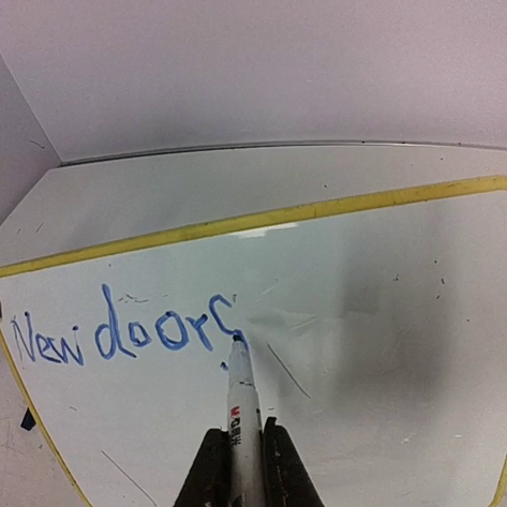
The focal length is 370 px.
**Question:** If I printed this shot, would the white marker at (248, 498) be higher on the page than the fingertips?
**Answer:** no

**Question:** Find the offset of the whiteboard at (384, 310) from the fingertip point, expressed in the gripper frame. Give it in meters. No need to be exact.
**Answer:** right by 0.06, up by 0.01, forward by 0.06

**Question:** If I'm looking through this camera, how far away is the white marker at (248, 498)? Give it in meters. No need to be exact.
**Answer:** 0.06

